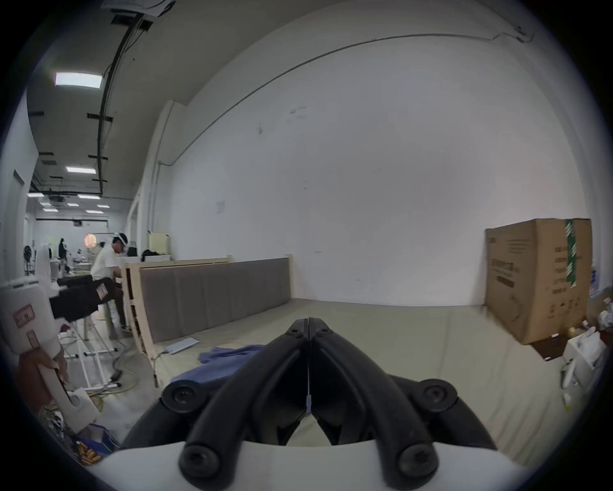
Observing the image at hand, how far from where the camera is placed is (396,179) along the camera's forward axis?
1120 mm

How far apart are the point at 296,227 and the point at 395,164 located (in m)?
0.953

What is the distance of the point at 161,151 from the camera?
325.1cm

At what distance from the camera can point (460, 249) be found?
2.961 feet

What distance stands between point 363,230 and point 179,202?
355.5 centimetres

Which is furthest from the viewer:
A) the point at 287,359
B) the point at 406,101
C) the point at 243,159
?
the point at 243,159

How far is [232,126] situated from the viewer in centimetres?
214.4

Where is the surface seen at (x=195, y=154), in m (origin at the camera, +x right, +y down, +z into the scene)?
(-2.120, -1.736, 2.767)

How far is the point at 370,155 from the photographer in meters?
1.210

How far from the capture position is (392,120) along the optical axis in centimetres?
108.9

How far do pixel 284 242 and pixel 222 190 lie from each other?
1.275 metres

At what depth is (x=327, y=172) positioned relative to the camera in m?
1.400

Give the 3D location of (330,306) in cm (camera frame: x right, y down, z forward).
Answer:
(17.2, 43.3, 123.7)

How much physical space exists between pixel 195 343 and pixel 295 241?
3.641 feet

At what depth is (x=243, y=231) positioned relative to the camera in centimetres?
192.0

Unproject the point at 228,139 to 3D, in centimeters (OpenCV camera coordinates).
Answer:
(-111.8, -152.7, 216.9)

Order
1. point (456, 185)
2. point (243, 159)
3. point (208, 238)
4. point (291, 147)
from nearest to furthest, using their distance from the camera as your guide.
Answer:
point (456, 185), point (291, 147), point (243, 159), point (208, 238)

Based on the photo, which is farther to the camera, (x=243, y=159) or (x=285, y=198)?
(x=243, y=159)

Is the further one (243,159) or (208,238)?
(208,238)

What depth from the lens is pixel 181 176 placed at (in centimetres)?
307.8

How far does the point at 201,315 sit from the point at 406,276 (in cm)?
128.4

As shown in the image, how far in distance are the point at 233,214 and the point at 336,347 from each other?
217.6 cm

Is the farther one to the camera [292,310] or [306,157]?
[306,157]
